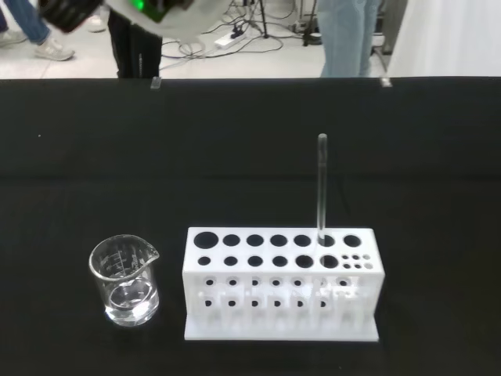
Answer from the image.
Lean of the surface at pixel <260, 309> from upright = 2 degrees
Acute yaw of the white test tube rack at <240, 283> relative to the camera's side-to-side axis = 0 degrees
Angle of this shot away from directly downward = 49 degrees
